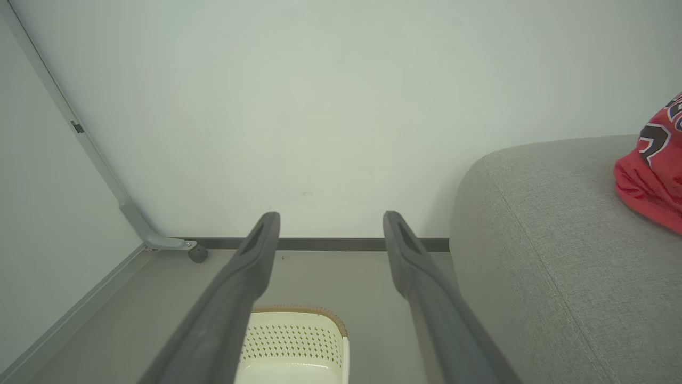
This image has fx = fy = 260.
Operator: Along the viewing direction, how far away is pixel (496, 212) in millimeters?
Robot: By my estimate, pixel (496, 212) is 369mm from the camera.
Operator: Between pixel (348, 342) and pixel (229, 73), how far is it in millimeters?
Robot: As the crow flies, pixel (229, 73) to pixel (348, 342) is 587mm.
Operator: need distance pixel (496, 212) to pixel (274, 336)
Give it in millimeters.
Robot: The distance of pixel (496, 212) from pixel (274, 336) is about 461mm.
Operator: what is distance of pixel (587, 172) to the camera
Give it in millimeters.
Robot: From the viewpoint of this photo, pixel (587, 172) is 336mm away.
Operator: Estimate depth: pixel (229, 73). Give it in millimeters.
Robot: The depth at pixel (229, 73) is 575mm.
